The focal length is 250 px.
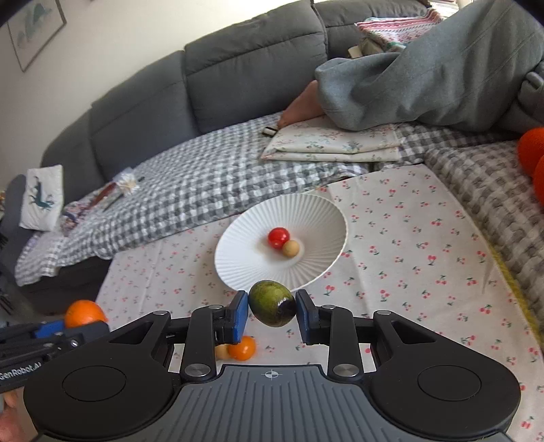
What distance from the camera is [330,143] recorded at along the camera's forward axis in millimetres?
524

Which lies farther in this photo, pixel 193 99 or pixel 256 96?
pixel 193 99

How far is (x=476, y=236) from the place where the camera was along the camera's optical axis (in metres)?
0.282

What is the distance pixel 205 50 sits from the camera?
83.2cm

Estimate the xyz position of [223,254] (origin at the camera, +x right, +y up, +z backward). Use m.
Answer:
(-0.083, -0.033, -0.420)

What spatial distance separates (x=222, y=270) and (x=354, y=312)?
0.207 meters

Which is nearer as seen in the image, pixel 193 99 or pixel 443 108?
pixel 443 108

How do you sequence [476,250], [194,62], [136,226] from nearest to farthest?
[476,250]
[136,226]
[194,62]

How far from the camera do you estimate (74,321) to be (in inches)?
6.11

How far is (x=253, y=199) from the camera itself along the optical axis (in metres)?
0.534

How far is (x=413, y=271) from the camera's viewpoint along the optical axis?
1.021ft

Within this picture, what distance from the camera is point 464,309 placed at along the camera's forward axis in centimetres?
23.8

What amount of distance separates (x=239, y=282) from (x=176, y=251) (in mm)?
240

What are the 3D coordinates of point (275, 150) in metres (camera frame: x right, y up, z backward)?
(0.007, 0.187, -0.542)

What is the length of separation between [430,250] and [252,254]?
0.946 feet

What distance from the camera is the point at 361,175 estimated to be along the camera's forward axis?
0.465 meters

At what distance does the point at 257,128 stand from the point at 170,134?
40.8cm

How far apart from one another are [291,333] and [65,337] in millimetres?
264

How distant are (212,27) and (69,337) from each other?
4.273ft

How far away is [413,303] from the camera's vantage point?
0.918ft

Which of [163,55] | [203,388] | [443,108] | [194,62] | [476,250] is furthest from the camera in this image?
[163,55]

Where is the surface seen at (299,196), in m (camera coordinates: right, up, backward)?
(0.048, 0.070, -0.459)

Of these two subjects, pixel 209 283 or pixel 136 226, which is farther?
pixel 136 226
